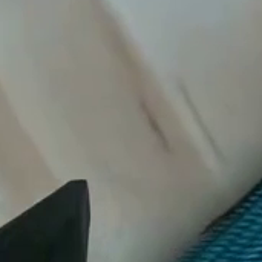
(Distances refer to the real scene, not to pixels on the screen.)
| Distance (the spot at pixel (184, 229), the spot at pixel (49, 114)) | 5 cm |
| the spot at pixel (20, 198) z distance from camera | 16 cm |
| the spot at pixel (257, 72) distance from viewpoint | 13 cm |
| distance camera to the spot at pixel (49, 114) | 15 cm |
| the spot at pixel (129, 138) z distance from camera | 15 cm |
